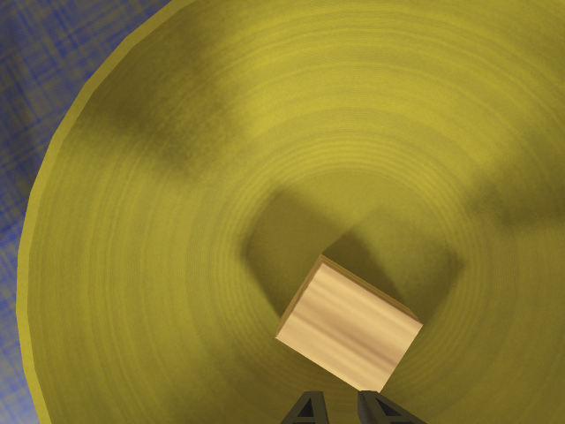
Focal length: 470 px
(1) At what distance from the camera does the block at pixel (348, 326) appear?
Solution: Roughly 150 mm
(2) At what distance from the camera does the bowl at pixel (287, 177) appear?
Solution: Roughly 173 mm
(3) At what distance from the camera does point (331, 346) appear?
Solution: Roughly 151 mm
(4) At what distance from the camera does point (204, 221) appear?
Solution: Roughly 169 mm
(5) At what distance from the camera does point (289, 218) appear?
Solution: Roughly 174 mm
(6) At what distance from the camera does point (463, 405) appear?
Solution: Roughly 162 mm
